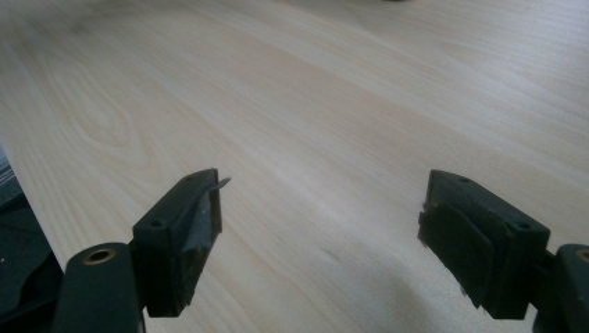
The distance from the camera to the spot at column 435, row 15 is 23 cm.
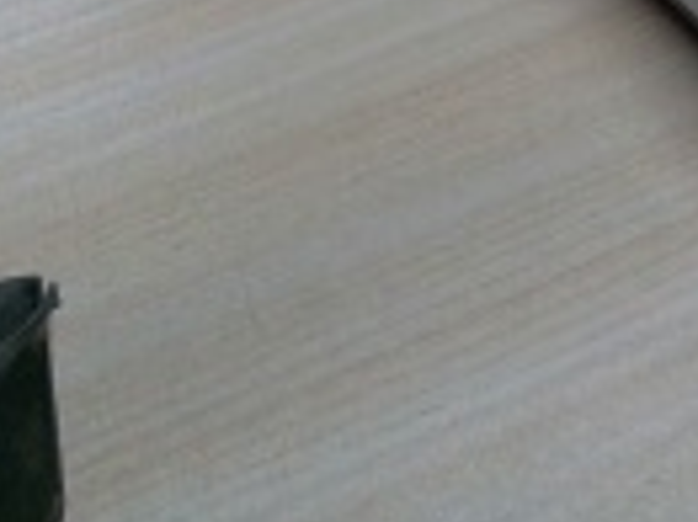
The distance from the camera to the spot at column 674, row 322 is 14 cm.
